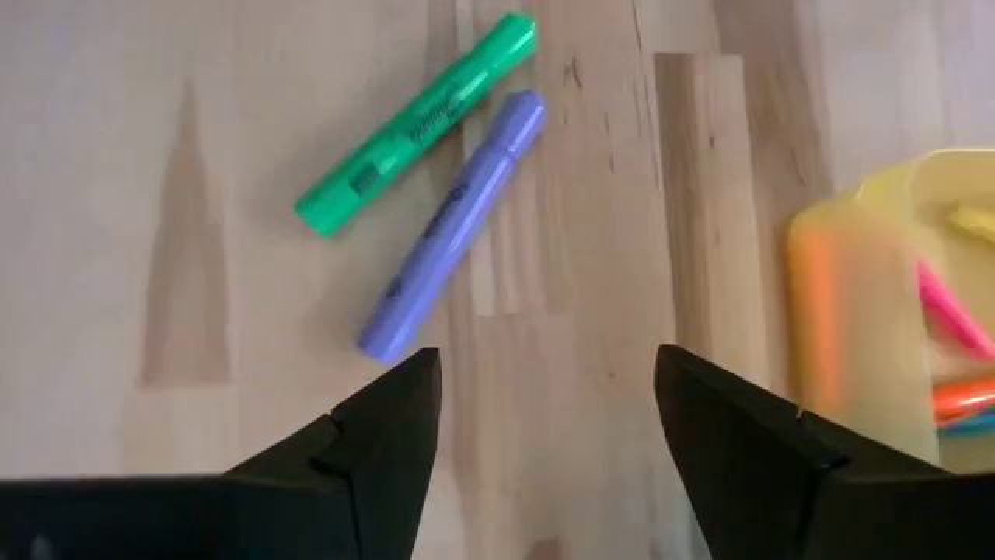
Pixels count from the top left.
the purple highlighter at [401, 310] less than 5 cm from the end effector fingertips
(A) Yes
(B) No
(B)
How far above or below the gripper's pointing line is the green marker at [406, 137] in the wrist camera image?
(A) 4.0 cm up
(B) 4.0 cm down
(A)
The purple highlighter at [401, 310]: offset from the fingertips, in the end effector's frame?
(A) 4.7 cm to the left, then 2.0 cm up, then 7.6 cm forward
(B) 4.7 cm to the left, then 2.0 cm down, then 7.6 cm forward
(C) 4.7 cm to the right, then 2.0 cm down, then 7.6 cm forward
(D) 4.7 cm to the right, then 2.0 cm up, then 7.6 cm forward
(B)
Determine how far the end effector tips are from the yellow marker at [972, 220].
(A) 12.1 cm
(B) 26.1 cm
(B)
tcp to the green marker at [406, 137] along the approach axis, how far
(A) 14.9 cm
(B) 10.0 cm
(B)
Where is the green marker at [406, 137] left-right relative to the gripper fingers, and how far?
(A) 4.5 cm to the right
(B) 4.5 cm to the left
(B)
